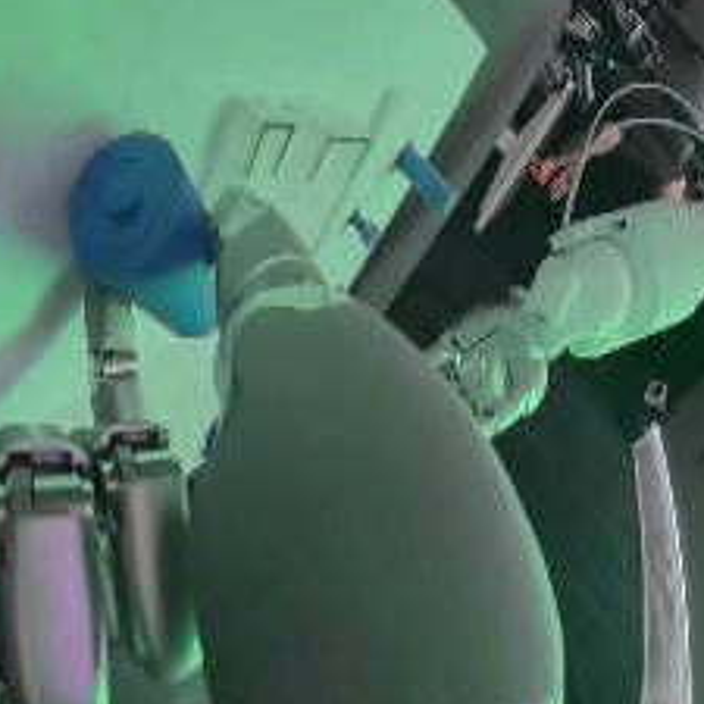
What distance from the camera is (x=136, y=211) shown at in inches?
3.76

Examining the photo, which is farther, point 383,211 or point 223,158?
point 383,211

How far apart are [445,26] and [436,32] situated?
0.013m

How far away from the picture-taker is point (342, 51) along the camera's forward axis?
164mm

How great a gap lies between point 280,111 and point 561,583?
6.266ft

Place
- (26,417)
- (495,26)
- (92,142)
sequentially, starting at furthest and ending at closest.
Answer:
(495,26) > (26,417) > (92,142)

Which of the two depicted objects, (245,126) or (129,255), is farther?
(245,126)

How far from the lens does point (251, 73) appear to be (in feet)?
0.419

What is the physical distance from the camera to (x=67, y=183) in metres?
0.089

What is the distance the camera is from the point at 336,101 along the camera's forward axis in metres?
0.184

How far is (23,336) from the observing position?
0.103 metres

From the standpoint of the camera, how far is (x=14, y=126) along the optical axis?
67 millimetres

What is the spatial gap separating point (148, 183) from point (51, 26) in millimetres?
41

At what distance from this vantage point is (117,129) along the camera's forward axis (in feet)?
0.310

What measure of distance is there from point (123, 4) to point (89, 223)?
0.045 meters

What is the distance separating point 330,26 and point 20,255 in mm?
129

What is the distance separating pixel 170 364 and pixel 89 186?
13.0 centimetres

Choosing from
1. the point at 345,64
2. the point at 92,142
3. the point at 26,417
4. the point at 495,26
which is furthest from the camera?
the point at 495,26

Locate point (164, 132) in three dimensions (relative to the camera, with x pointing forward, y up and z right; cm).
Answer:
(11.0, 5.3, -5.2)

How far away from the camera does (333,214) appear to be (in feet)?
0.843

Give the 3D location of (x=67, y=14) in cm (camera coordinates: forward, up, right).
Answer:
(6.4, 6.0, -5.4)

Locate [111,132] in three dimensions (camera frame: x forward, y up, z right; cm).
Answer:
(9.3, 4.8, -6.0)

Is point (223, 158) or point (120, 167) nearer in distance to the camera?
point (120, 167)
